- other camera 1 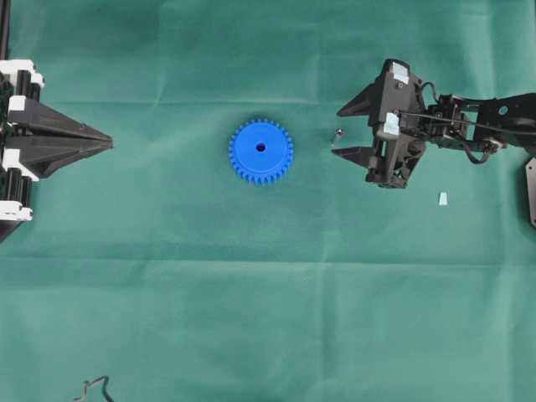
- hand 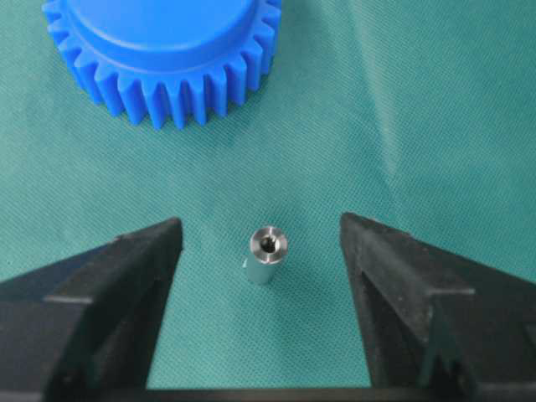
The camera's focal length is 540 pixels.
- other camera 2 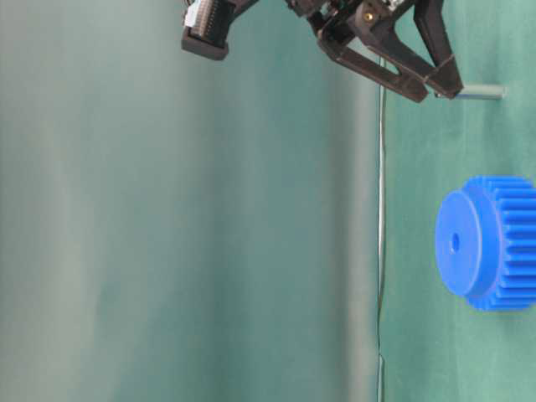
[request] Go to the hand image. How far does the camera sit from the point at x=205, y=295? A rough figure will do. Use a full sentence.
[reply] The camera sees the point at x=205, y=295 at a depth of 201 mm.
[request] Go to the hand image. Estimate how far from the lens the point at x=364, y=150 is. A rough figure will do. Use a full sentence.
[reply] Along the camera's viewing axis, the point at x=364, y=150 is 220 mm out.
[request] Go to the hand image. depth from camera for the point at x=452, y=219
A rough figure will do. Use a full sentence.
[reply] The depth at the point at x=452, y=219 is 212 mm.
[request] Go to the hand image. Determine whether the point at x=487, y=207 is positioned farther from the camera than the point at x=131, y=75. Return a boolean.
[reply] True
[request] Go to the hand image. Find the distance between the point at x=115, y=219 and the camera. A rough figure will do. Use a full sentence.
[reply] The distance from the camera to the point at x=115, y=219 is 207 mm.
